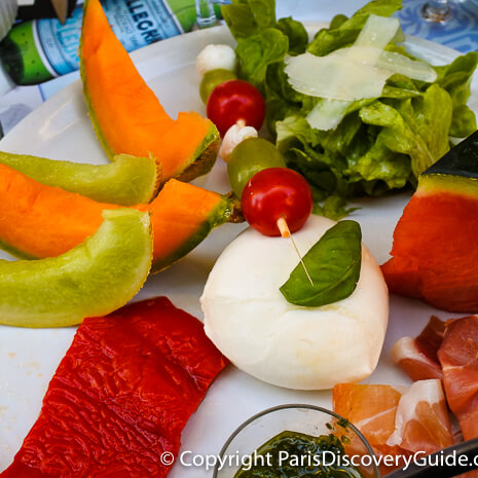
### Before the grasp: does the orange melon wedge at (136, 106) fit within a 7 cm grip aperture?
yes

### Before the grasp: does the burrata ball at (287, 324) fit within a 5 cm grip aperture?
no

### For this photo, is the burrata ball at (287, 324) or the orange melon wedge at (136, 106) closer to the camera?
The burrata ball, it seems.

